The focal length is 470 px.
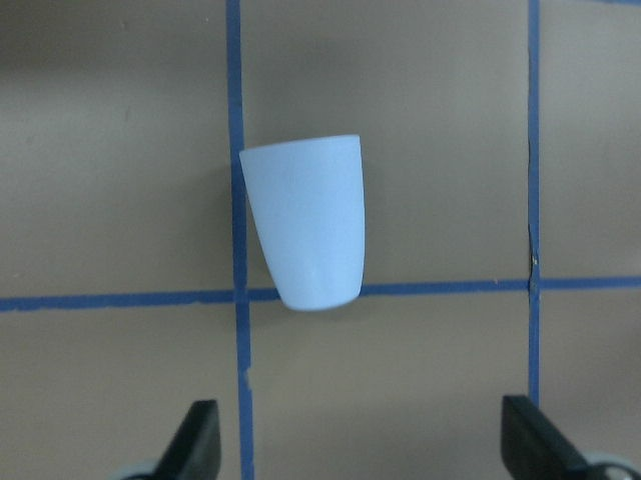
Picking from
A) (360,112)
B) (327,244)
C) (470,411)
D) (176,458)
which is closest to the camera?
(176,458)

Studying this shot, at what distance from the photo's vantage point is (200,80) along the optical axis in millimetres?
332

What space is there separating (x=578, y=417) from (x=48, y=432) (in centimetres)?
41.9

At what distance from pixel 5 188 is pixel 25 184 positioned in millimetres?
13

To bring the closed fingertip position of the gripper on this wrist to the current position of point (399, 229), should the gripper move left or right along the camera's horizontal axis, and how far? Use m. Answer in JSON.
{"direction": "right", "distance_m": 0.048}

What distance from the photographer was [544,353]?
391 mm

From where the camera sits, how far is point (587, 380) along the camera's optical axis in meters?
0.40

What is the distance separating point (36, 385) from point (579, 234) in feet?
1.42

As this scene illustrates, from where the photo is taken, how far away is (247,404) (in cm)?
34.7

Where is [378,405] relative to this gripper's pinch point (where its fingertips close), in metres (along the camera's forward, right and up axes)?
(0.205, 0.032, -0.071)

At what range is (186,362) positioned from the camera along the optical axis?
13.28 inches

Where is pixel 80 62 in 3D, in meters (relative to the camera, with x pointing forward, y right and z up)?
(0.316, -0.164, 0.122)

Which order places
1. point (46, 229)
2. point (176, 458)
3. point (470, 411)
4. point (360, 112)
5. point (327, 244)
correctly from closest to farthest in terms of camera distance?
point (176, 458) → point (327, 244) → point (46, 229) → point (360, 112) → point (470, 411)

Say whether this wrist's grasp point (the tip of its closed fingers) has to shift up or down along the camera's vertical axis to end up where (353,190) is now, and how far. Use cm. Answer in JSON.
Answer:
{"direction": "up", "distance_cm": 8.9}

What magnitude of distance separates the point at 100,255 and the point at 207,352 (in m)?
0.10

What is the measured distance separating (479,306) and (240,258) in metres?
0.20

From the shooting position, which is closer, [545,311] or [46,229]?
[46,229]

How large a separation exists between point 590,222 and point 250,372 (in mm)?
307

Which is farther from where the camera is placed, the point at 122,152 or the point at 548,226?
the point at 548,226

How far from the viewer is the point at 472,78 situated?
36.9 cm

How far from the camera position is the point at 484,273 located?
0.38 meters

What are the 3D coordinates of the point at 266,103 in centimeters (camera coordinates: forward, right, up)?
(34.1, -4.0, 10.1)

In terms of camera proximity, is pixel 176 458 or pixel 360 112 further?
pixel 360 112

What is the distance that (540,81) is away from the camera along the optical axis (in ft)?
1.25

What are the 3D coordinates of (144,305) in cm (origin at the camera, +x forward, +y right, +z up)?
(33.0, -12.6, -4.5)

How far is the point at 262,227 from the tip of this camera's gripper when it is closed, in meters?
0.17

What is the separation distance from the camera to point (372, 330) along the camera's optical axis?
0.36 meters
